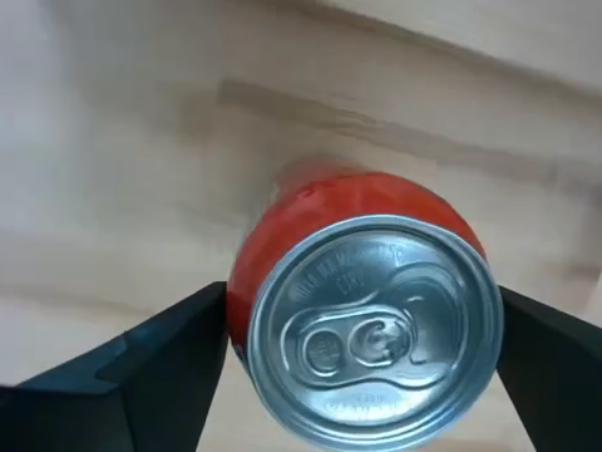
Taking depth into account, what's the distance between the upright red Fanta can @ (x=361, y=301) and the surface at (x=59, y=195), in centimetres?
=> Roughly 16.3 centimetres.
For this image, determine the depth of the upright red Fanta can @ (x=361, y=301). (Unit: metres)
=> Roughly 0.090 metres.
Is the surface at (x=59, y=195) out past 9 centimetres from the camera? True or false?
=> True.
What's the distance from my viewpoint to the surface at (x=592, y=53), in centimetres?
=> Roughly 15.4 centimetres.
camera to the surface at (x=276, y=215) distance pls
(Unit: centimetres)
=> Roughly 9.7 centimetres.
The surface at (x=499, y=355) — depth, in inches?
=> Roughly 3.7 inches.
